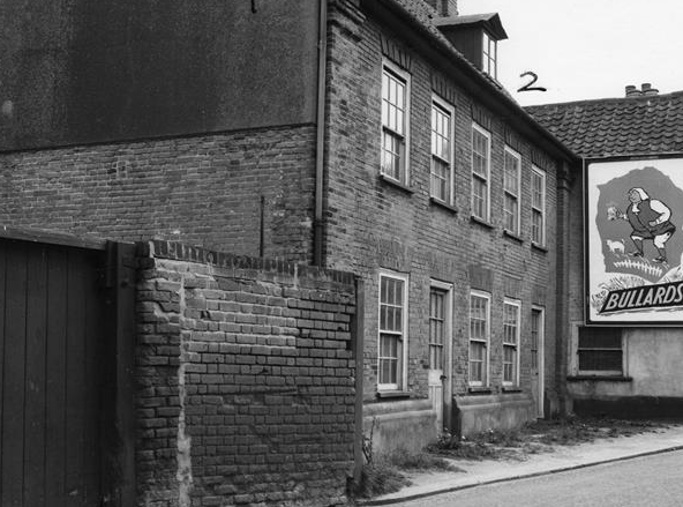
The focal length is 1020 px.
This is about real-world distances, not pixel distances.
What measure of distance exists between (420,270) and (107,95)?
5.28 meters

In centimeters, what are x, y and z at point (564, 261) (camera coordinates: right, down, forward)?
(515, 19, 2347)

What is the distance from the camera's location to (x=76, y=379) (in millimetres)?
8204

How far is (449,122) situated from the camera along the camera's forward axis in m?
16.9

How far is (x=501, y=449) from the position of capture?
15856mm

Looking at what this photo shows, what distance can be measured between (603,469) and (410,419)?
2.80m

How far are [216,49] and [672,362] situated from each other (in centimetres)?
1458

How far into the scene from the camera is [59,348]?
8.07 meters

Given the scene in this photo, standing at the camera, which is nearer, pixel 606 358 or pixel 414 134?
pixel 414 134

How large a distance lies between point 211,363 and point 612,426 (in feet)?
47.4

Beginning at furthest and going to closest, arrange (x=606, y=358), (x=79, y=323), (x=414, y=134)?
(x=606, y=358) → (x=414, y=134) → (x=79, y=323)

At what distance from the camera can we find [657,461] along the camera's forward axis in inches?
614

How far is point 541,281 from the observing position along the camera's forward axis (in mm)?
22089

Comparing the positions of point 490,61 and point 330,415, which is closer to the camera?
point 330,415

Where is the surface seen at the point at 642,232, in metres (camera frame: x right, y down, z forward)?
(7.06, -0.49, 23.83)

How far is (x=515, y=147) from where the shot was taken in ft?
66.8

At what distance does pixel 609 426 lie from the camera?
21.5 metres

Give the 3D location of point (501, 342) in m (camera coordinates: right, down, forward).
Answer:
(3.02, 1.68, 19.27)

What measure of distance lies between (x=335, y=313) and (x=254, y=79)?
12.8ft

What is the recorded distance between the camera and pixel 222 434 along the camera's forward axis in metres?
9.13

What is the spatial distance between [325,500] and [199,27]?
6.64m

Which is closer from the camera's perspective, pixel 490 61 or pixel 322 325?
pixel 322 325

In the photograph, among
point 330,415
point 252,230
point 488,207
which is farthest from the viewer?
point 488,207
